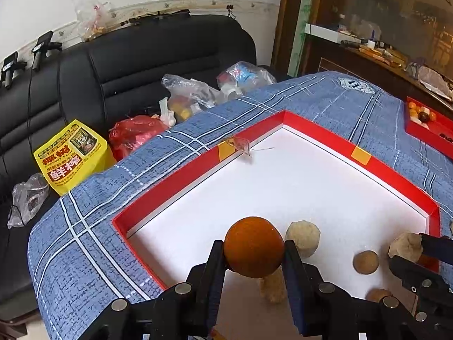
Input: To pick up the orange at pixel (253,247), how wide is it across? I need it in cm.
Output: Probably around 3.0 cm.
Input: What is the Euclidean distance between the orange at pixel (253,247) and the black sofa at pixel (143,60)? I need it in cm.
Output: Roughly 102.1 cm in a straight line.
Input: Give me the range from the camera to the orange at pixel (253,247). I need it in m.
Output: About 0.099 m.
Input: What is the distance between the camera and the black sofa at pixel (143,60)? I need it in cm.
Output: About 75.0 cm from the camera.
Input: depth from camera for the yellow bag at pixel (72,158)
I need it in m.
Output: Somewhere near 0.503 m.
